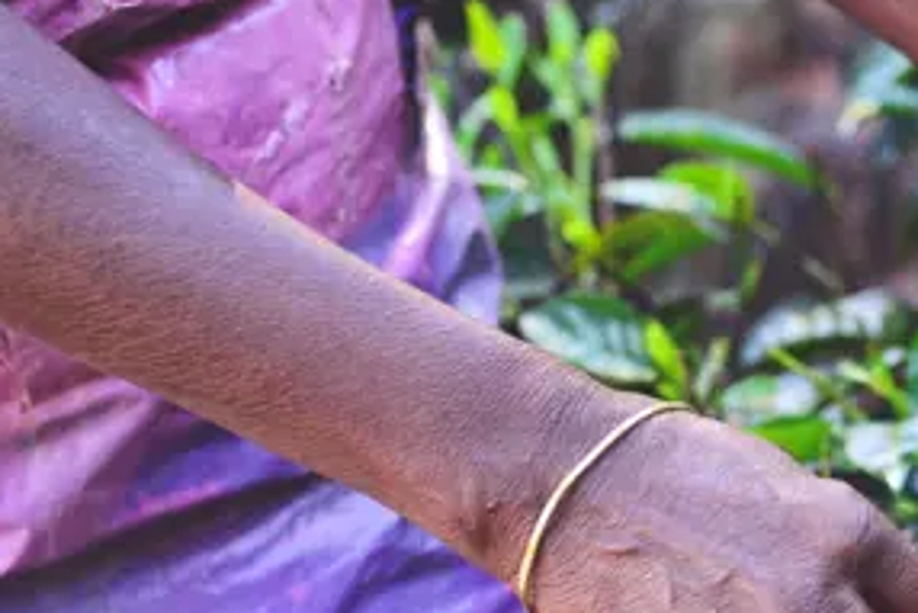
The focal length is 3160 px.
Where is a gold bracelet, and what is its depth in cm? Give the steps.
Pixel: (572, 483)
Endpoints: (518, 601), (656, 402)
Span in pixels = sqrt((656 - 518)^2 + (601 - 402)^2) = 242 px
Real span: about 5.9 cm
Depth = focal length * real span / span in pixels = 3160 * 5.9 / 242 = 77.0 cm
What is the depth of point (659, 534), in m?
0.752
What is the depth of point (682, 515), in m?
0.751
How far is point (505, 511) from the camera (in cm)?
76.3
